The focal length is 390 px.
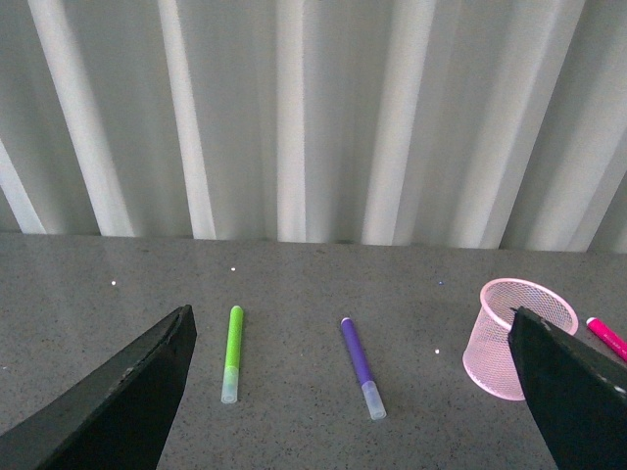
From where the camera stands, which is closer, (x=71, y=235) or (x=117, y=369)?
(x=117, y=369)

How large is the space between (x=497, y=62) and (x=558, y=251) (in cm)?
35.3

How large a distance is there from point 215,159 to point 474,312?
0.432 m

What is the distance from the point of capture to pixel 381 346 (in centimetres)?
47.1

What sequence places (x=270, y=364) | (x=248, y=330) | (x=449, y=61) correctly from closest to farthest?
(x=270, y=364), (x=248, y=330), (x=449, y=61)

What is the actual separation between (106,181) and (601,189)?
769 mm

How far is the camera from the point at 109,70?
53.4 cm

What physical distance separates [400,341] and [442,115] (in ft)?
1.106

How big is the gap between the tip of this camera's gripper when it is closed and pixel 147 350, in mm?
48

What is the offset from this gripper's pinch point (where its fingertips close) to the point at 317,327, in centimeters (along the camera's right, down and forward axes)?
(-0.3, 8.8, 39.2)

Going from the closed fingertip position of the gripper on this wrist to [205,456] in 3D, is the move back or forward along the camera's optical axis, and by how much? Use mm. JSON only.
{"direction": "forward", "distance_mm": 246}

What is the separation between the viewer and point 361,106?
57.8cm

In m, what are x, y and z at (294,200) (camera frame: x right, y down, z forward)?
(-0.030, -0.065, 0.628)

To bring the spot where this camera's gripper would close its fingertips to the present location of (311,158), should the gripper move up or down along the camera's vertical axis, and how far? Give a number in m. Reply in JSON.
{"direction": "up", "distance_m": 0.144}

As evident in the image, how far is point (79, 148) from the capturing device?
57.3cm

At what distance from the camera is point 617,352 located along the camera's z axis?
472mm

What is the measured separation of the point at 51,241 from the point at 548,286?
2.626 ft

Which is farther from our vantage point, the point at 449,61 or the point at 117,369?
the point at 449,61

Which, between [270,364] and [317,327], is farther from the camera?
[317,327]

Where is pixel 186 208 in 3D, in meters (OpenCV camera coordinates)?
(-0.219, -0.057, 0.676)

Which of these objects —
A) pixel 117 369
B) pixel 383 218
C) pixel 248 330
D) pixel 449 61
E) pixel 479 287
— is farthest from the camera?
pixel 383 218

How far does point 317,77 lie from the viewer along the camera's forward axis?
520 mm

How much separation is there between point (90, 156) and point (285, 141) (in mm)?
290

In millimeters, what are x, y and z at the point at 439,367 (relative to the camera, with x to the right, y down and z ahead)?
(145, 145, 447)

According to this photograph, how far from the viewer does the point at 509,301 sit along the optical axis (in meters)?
0.440

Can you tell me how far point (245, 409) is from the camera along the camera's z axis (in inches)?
15.33

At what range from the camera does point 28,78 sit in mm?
556
